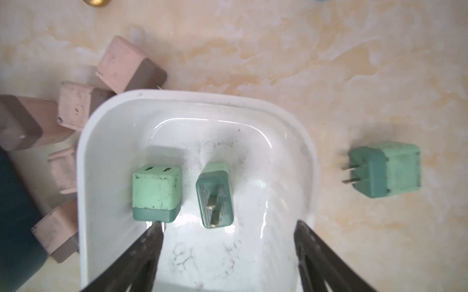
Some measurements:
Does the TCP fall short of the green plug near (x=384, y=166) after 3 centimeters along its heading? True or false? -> True
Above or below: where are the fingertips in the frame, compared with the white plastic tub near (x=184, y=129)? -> Below
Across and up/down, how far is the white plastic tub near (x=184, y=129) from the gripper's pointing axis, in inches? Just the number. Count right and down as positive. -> -1.9, -0.9
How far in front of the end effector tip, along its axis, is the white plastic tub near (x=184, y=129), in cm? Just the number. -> 9.5
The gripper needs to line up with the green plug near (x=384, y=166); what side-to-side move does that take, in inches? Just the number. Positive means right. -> 5.3
